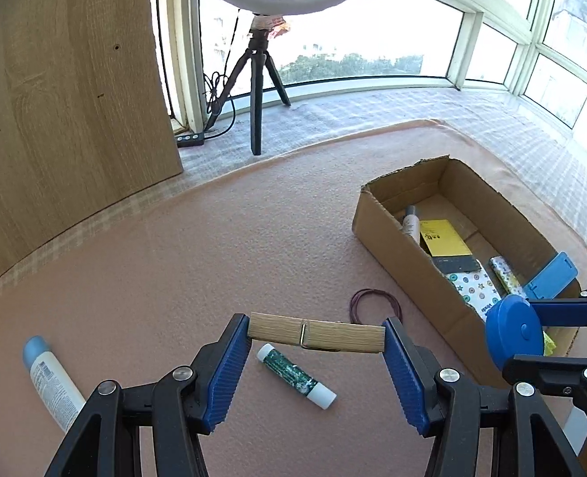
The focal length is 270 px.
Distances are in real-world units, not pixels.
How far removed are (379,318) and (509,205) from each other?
0.22m

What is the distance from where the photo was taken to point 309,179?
0.36 m

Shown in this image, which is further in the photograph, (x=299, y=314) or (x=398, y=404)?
(x=299, y=314)

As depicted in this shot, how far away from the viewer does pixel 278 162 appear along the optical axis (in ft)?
1.26

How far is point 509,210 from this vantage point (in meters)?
0.26

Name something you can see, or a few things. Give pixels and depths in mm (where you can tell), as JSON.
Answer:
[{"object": "tube", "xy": [54, 382]}, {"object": "windows", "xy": [359, 33]}, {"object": "wooden clothespin", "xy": [314, 335], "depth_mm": 109}, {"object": "worktop", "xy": [180, 255], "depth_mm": 279}]

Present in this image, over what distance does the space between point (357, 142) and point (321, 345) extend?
389 mm

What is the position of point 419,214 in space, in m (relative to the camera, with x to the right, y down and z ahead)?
(0.157, -0.031, 0.317)

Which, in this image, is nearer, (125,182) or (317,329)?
(317,329)

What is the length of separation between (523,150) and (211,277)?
0.78 meters

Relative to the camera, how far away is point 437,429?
55 millimetres

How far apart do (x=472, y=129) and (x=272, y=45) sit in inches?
19.81

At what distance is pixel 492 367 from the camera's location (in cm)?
16.6

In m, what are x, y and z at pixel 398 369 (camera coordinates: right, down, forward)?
(0.038, 0.049, 0.088)

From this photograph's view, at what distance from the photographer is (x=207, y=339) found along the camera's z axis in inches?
8.76

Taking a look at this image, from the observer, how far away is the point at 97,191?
1.018 ft

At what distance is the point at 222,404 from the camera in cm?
7.4

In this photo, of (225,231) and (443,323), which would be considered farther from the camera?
(225,231)
